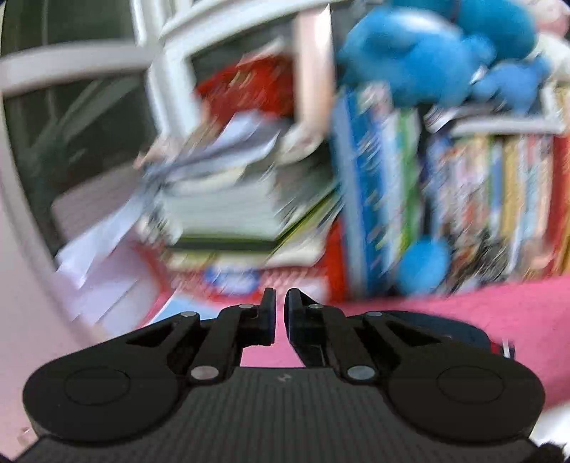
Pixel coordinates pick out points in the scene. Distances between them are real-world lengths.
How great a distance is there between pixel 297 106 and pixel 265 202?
0.12 meters

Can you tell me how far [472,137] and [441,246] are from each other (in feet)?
0.48

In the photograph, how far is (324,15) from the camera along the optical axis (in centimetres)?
22.0

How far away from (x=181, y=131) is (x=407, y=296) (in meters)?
0.55

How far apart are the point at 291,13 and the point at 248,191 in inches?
14.85

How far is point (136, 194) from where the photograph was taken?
0.41 metres

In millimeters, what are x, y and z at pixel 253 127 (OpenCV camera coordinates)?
(-32, -106, 257)

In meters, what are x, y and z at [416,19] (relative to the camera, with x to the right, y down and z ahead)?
(0.152, -0.245, 0.206)

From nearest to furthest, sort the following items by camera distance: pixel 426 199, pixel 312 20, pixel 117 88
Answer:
pixel 312 20 → pixel 426 199 → pixel 117 88

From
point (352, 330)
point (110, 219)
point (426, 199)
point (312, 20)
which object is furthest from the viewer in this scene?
point (110, 219)

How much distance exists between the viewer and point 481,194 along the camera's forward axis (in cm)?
28.6

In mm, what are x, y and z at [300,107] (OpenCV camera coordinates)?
(18, -141, 279)

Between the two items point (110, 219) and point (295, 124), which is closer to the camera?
point (295, 124)

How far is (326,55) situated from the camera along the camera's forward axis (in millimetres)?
242

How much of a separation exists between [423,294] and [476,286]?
3.92 inches

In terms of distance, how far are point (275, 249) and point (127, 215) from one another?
0.27 meters

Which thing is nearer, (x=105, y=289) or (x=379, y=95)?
(x=379, y=95)

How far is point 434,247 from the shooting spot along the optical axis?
28.3 cm

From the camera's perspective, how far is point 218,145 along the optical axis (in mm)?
274

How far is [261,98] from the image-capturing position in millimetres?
294

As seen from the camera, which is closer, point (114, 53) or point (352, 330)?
point (352, 330)

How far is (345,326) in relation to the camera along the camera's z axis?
3.28 inches

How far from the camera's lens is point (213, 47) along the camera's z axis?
0.46 meters
